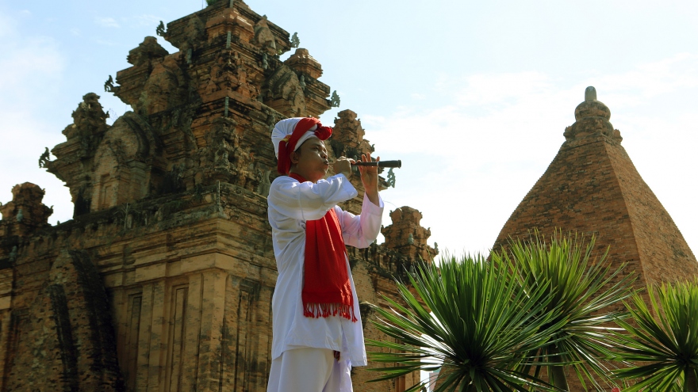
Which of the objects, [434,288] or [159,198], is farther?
[159,198]

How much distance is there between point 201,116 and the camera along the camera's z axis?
714 inches

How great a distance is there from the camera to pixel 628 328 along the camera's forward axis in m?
10.1

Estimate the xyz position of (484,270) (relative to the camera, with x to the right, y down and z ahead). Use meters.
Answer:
(1.36, 0.75, 8.88)

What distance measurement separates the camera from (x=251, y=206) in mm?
16594

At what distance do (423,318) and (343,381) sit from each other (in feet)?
12.8

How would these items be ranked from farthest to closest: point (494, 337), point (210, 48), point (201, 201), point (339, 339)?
point (210, 48), point (201, 201), point (494, 337), point (339, 339)

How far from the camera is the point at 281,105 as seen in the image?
2031cm

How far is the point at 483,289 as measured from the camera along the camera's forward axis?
28.7 ft

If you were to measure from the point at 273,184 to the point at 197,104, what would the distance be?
1434 cm

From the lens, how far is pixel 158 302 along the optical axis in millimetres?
16422

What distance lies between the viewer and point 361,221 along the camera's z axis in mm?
5613

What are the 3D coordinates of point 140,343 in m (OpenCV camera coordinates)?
(-3.85, 2.73, 16.34)

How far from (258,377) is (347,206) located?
5963mm

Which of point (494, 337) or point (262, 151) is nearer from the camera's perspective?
point (494, 337)

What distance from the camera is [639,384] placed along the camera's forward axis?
999 cm

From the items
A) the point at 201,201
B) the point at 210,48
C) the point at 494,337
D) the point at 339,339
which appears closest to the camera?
the point at 339,339

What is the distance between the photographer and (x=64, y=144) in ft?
69.3

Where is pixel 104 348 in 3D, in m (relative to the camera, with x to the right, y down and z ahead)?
(-4.53, 2.83, 16.38)

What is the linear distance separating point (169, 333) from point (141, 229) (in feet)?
7.43

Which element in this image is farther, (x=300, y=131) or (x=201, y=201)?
(x=201, y=201)

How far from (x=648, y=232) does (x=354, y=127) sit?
782cm

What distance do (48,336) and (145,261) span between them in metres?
2.21
